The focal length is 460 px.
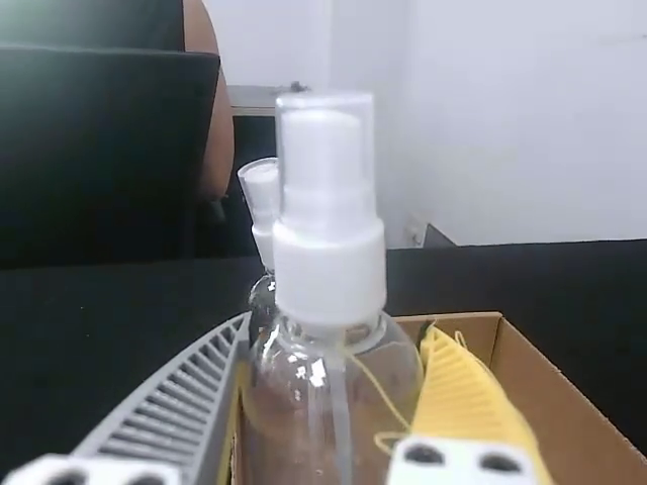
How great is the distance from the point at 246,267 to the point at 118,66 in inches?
10.22

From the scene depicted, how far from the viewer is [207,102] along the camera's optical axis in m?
0.554

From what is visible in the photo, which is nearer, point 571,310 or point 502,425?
point 502,425

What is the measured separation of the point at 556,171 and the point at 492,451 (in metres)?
0.975

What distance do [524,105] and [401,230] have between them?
0.683 m

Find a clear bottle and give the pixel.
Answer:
[329,389]

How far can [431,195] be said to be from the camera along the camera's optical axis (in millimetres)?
1394

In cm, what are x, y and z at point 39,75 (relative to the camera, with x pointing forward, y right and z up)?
(45.7, -26.9, 16.0)

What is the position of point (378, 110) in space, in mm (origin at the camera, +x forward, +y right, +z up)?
(1684, 246, 462)

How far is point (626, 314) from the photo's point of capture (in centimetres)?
38.1

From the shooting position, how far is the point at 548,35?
913 millimetres

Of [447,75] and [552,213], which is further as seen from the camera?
[447,75]

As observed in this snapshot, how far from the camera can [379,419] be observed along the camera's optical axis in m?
0.098

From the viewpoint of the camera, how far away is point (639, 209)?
756mm

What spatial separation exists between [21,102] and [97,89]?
0.073m

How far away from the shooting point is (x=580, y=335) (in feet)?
1.153

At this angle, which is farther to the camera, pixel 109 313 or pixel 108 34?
pixel 108 34

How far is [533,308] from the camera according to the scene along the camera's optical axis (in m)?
0.381
